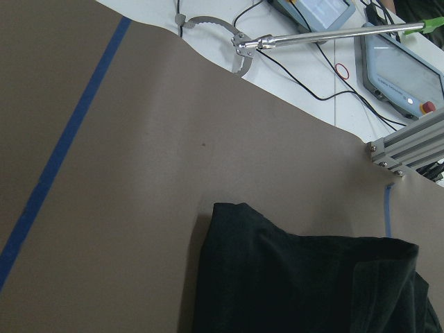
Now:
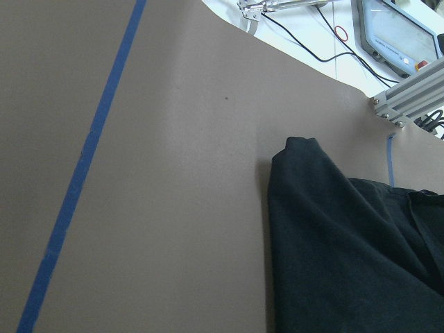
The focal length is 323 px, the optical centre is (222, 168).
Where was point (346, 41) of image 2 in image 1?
[347, 79]
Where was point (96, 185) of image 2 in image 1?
[36, 246]
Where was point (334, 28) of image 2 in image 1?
[335, 65]
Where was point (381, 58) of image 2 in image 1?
[384, 98]
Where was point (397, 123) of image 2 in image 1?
[397, 172]
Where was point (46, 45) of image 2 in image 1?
[0, 86]
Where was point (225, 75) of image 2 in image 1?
[205, 119]
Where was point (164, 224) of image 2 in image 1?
[113, 293]
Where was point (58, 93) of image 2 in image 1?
[7, 139]
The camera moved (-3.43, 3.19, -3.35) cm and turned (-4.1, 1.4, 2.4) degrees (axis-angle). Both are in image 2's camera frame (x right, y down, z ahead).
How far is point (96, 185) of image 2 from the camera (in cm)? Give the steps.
In image 1: (36, 246)
Lens distortion: small
With the camera's turn undone = (36, 246) rotated by (4.1, -1.4, -2.4) degrees = (31, 231)
Parallax in x = 31 - 96 = -65 px
Pixels from centre = 31 - 222 = -191 px
Depth = (focal length · move right - pixels from centre · move ahead) / parallax = (323 · (-3.43) - (-191) · (-3.35)) / (-65) = (-1107.89 - 639.85) / (-65) = -1747.74 / (-65) = 26.9 cm
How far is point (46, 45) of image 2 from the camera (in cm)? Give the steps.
In image 1: (0, 86)
Lens distortion: small
With the camera's turn undone = (0, 86) rotated by (4.1, -1.4, -2.4) degrees = (-20, 69)
Parallax in x = -20 - 46 = -66 px
Pixels from centre = -20 - 222 = -242 px
Depth = (focal length · move right - pixels from centre · move ahead) / parallax = (323 · (-3.43) - (-242) · (-3.35)) / (-66) = (-1107.89 - 810.7) / (-66) = -1918.59 / (-66) = 29.1 cm
